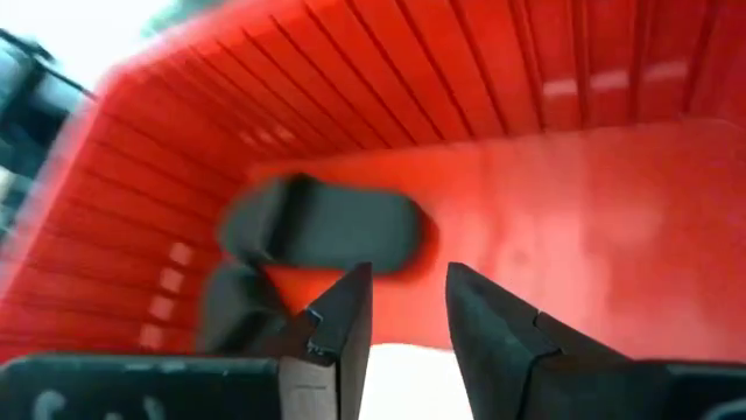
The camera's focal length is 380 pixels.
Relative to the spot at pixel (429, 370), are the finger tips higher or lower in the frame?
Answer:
Higher
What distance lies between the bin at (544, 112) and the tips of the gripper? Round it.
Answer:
About 26 cm
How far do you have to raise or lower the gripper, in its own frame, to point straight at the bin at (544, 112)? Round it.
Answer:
3 cm up
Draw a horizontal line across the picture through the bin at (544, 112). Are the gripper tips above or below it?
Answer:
Below
